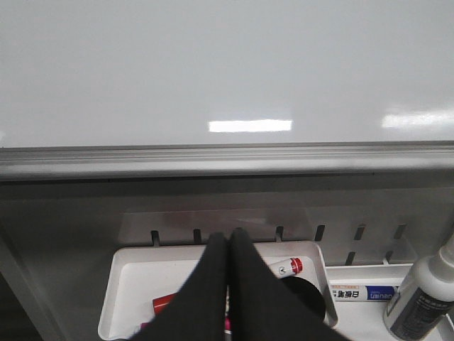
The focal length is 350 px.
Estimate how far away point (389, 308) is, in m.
0.347
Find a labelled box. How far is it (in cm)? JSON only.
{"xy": [362, 293], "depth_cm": 37.1}
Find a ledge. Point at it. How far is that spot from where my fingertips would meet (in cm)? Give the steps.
Where the fingertips would meet: pixel (231, 257), depth ~ 11.7 cm
Ledge: pixel (227, 160), depth ~ 23.2 cm
Ahead = object depth - fingertip depth = 23.2 - 11.7 = 11.5 cm
Right of the fingertips ~ -0.2 cm
Down from the fingertips ~ -3.4 cm
Distance = sqrt(ahead**2 + right**2 + down**2) = sqrt(11.5**2 + (-0.2)**2 + (-3.4)**2) = 12.0 cm
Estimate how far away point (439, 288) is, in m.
0.287
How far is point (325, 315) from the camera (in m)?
0.314
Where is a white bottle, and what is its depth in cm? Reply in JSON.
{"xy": [422, 295], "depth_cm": 30.0}
